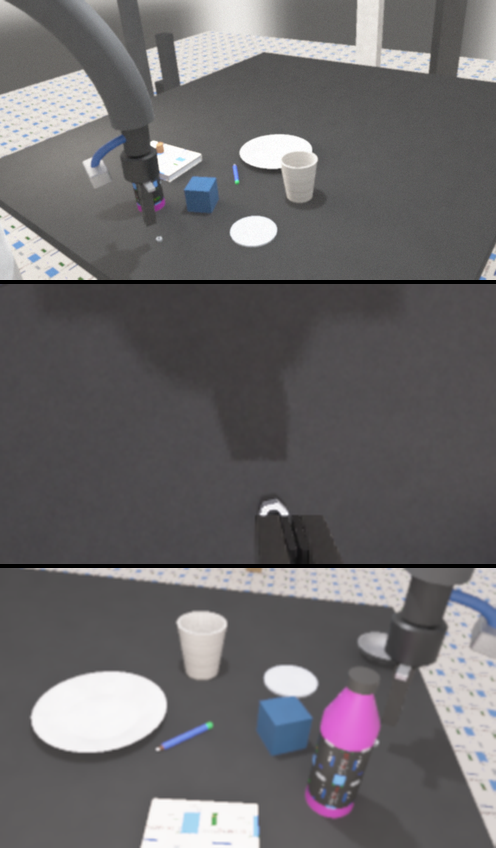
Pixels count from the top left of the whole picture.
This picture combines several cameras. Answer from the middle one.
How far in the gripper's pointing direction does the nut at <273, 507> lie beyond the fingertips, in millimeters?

About 41 millimeters along the axis.

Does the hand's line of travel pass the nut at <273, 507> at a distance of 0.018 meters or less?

Yes

